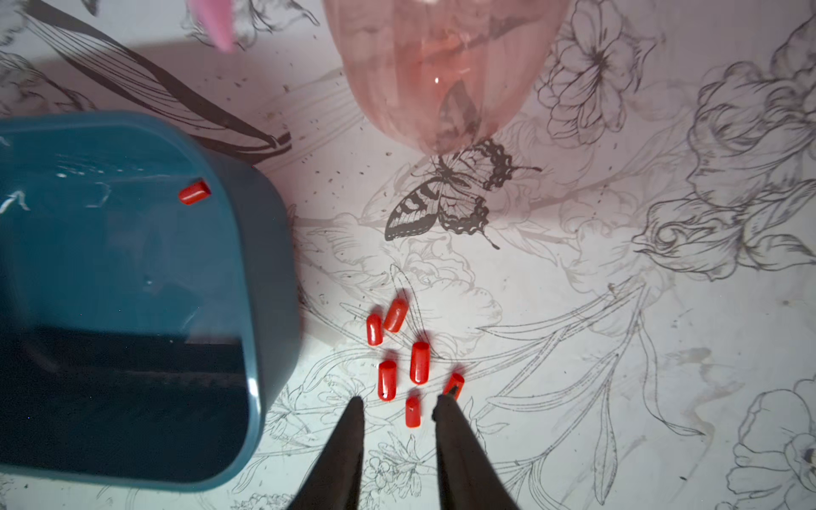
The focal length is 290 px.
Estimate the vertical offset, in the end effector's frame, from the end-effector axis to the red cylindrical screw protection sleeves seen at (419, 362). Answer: Down: 46mm.
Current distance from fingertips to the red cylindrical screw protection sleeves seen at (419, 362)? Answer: Roughly 80mm.
